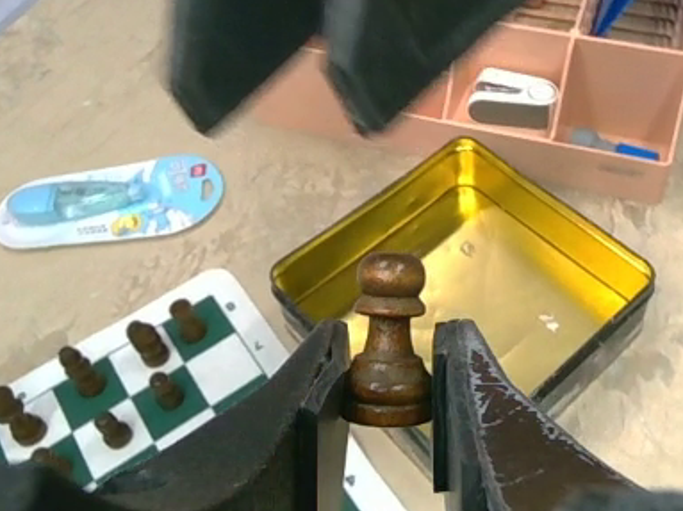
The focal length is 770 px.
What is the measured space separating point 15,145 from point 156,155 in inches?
4.84

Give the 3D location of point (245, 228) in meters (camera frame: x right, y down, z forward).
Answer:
(-0.067, -0.020, 0.567)

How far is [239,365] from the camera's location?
0.496 m

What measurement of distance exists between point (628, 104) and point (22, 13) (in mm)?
587

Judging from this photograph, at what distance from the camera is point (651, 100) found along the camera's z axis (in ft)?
1.711

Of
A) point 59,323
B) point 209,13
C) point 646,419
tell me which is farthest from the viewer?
point 59,323

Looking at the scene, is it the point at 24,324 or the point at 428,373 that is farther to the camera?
the point at 24,324

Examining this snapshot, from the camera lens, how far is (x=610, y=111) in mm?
542

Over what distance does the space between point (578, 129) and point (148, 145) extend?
339 millimetres

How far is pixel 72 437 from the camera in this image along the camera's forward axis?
0.485 m

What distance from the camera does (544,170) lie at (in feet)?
1.778

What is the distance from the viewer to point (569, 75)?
52.6 centimetres

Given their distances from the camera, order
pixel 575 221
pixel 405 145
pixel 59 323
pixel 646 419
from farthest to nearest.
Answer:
pixel 405 145, pixel 59 323, pixel 575 221, pixel 646 419

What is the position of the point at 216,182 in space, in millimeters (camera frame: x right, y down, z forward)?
(-92, -56, 597)

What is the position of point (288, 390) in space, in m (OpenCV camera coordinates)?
(-0.007, 0.018, 0.105)

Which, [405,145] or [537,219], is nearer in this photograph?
[537,219]

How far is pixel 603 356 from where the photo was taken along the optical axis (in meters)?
0.437

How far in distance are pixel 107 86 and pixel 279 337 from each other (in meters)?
0.317

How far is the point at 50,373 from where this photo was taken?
20.24 inches

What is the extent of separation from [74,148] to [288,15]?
21.39 inches

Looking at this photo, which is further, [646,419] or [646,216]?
[646,216]

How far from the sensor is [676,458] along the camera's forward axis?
41.7 cm

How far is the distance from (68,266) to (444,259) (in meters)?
0.265
